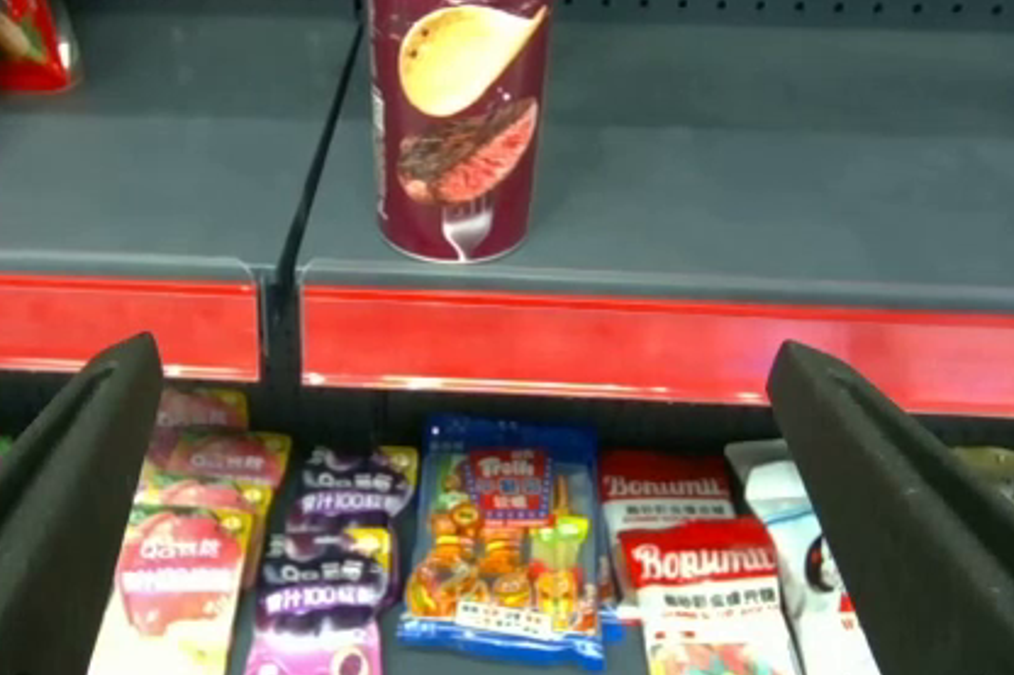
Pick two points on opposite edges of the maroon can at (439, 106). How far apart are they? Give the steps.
Physical span ≈ 5.9 cm
Edge pixels: (374, 106), (539, 106)
Span in pixels = 539 − 374 = 165 px
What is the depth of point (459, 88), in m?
0.271
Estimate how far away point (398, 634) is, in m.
0.615
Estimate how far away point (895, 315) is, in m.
0.304
